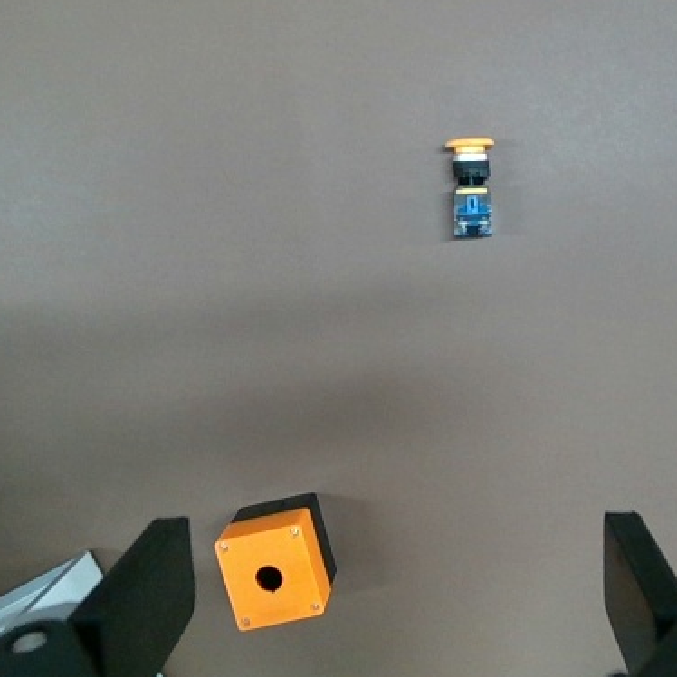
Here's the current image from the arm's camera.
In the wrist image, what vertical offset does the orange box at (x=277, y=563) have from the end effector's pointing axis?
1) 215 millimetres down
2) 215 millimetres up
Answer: 1
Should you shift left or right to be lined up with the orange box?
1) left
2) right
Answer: 1
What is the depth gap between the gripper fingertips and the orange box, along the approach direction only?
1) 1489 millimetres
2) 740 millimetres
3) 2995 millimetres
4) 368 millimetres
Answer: 4
